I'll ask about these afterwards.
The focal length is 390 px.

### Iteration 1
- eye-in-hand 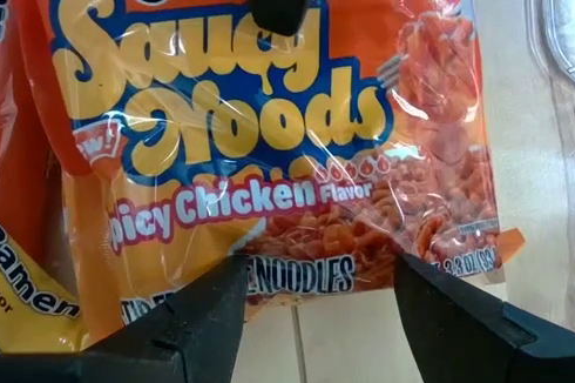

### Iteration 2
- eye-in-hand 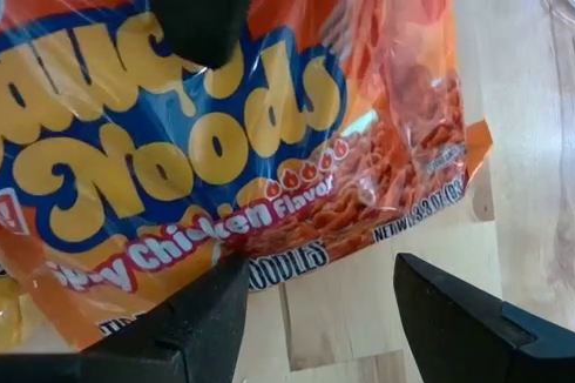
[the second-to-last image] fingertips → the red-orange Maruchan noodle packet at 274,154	3.8 centimetres
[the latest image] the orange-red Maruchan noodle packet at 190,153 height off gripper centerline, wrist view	3.9 centimetres up
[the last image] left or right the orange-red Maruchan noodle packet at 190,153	left
